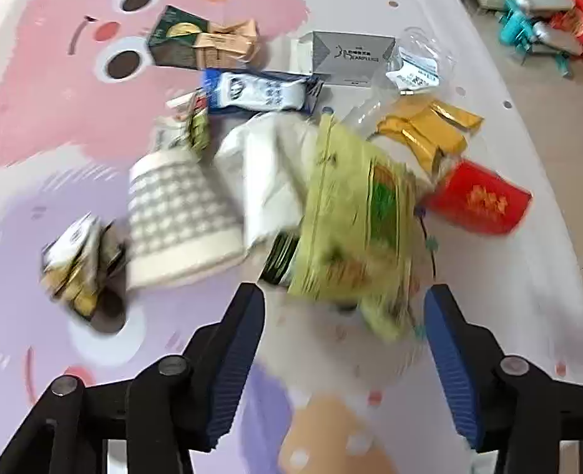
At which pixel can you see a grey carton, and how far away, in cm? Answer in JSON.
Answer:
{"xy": [350, 59], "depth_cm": 33.1}

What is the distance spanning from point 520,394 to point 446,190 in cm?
21.0

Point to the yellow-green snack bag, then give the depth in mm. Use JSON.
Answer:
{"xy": [356, 221], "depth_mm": 239}

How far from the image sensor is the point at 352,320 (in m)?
0.28

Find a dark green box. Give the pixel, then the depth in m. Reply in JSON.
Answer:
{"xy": [178, 43], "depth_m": 0.314}

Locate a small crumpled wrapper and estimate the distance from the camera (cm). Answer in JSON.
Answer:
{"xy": [78, 255], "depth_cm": 21.8}

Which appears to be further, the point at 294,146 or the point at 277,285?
the point at 277,285

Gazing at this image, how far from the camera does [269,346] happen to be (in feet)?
0.88

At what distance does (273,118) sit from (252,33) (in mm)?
140

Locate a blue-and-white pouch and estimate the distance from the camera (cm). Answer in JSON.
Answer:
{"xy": [263, 93], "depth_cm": 28.8}

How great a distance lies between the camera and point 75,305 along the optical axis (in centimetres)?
22.7

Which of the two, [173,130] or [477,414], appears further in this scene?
[173,130]

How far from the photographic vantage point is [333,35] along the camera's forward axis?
33.9cm

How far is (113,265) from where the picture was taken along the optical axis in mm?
257

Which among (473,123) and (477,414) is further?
(473,123)

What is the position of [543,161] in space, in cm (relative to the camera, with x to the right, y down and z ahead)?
(86.8, -24.4, 110.9)

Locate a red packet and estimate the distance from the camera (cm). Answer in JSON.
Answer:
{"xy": [481, 199], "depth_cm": 25.6}

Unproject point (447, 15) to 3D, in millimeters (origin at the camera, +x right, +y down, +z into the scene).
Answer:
(190, -276, 395)

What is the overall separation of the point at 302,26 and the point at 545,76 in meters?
1.45

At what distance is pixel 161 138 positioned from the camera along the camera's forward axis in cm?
31.8

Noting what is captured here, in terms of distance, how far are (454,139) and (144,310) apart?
293 mm

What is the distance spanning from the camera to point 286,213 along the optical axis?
22.3cm

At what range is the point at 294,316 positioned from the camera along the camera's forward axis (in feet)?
0.91
